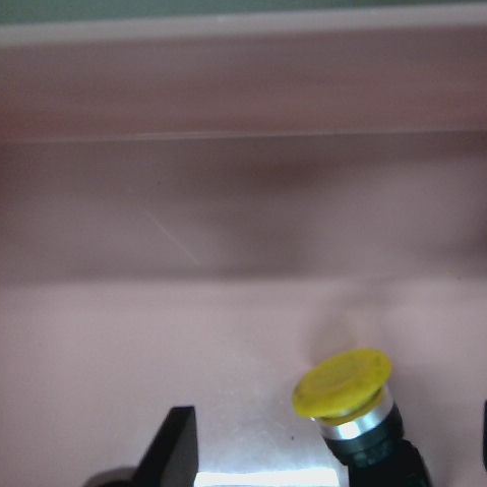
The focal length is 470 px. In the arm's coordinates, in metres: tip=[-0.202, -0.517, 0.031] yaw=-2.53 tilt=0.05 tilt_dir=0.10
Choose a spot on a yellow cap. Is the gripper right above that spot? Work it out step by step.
Yellow cap: pixel (342, 384)
Going straight down, the gripper lands at: (337, 414)
Gap right in the picture ≈ 0.002 m
Gap up in the picture ≈ 0.010 m
Picture right, in the arm's axes = (cos(yaw), sin(yaw)) = (cos(-2.53), sin(-2.53)) = (-0.819, -0.574)
Picture up, in the arm's axes = (-sin(yaw), cos(yaw)) = (0.574, -0.819)
Move = gap right × picture right + gap up × picture up = 0.002 × (-0.819, -0.574) + 0.010 × (0.574, -0.819) = (0.004, -0.009) m
Target = tip + move = (-0.202, -0.517) + (0.004, -0.009) = (-0.198, -0.526) m
Length of the move = √(0.004² + (-0.009)²) = 0.010 m
Lined up (within 0.02 m)? 0.010 < 0.02, so yes
